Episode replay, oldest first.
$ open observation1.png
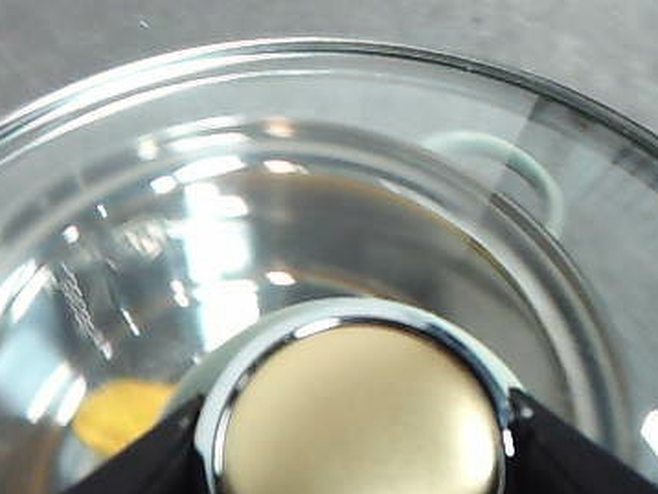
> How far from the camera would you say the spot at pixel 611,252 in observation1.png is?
21.6 centimeters.
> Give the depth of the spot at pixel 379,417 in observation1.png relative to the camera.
10.8 centimeters.
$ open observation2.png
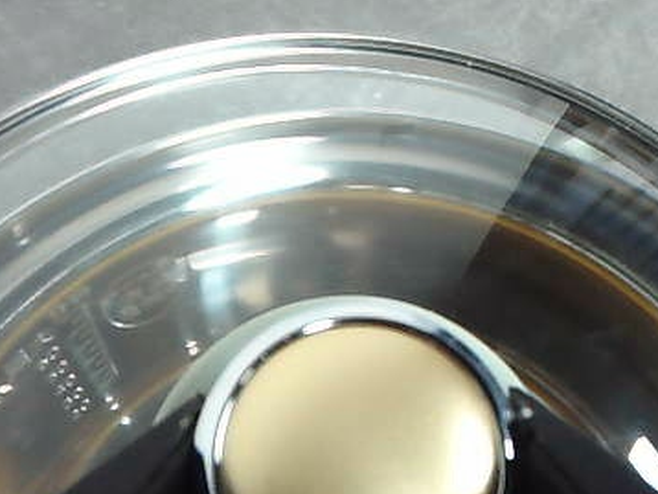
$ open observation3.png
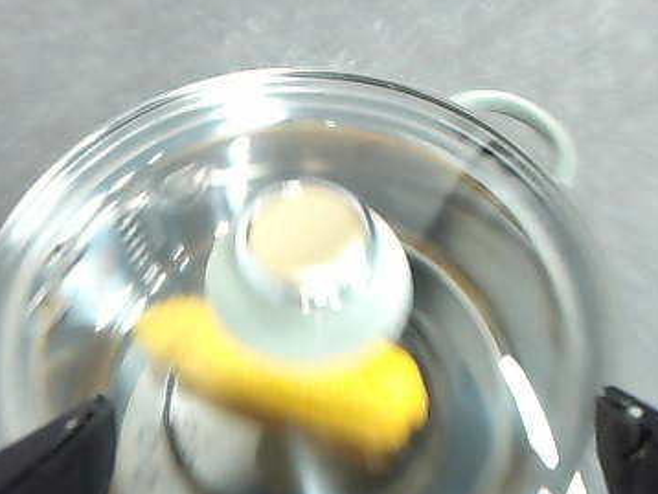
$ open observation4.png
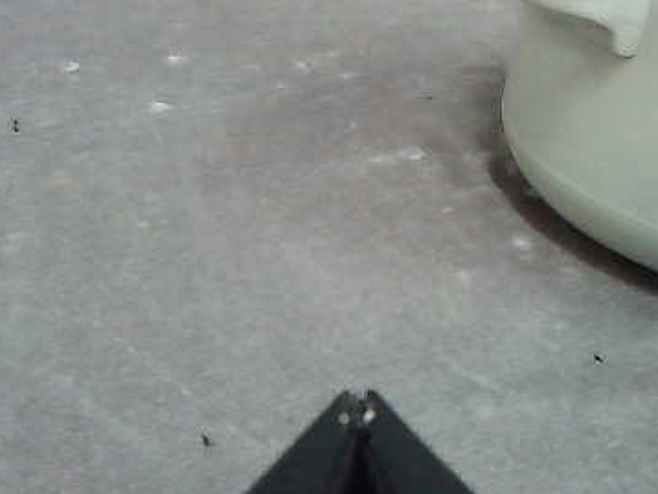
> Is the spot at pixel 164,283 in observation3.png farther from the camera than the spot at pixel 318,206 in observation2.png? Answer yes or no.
Yes.
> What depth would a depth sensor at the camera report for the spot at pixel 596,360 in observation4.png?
30.9 centimeters.
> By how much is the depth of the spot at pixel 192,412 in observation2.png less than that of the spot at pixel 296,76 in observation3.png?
26.0 centimeters.
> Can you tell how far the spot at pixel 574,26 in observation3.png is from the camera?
59.2 centimeters.
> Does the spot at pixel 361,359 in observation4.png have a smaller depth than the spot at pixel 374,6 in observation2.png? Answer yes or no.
Yes.
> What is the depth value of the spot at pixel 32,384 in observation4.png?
29.5 centimeters.
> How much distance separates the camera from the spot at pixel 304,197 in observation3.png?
28.2 centimeters.
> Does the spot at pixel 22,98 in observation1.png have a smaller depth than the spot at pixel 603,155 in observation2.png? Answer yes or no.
No.
